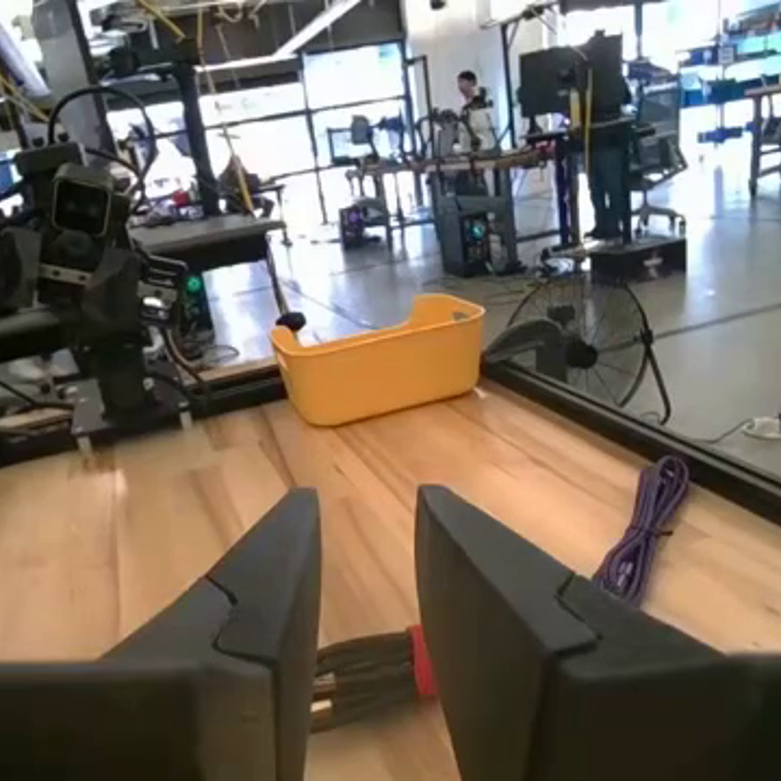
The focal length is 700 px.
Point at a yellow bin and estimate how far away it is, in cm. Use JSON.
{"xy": [365, 376], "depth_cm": 65.2}
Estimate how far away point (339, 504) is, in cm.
52.2
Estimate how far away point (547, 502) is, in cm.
47.5
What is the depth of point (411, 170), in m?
4.703
